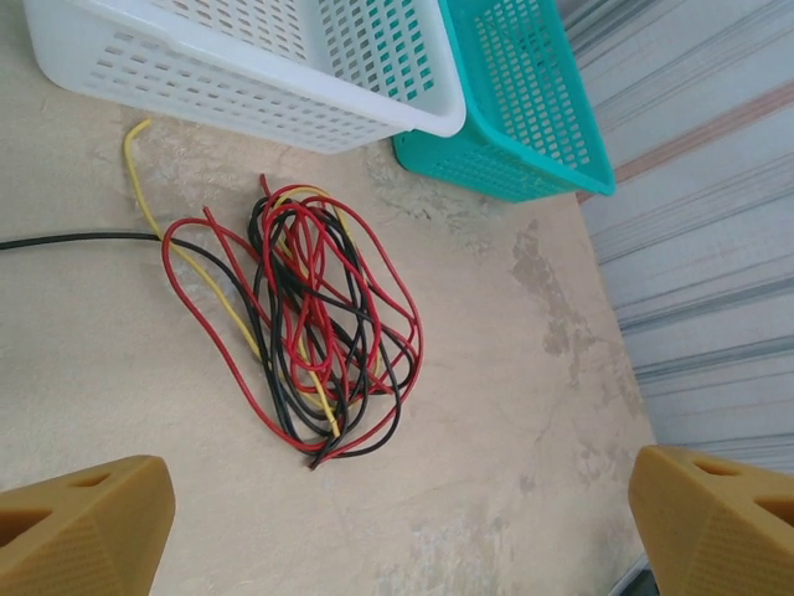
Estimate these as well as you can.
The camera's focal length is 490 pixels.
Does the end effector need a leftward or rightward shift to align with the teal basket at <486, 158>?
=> Looks like right.
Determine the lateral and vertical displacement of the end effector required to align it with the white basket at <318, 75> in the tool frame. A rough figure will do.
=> To center the white basket at <318, 75> on the tool axis, the gripper moves 4 cm left and 7 cm up.
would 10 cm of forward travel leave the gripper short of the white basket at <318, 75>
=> yes
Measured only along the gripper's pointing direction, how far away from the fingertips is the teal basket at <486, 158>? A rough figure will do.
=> 35 cm ahead.
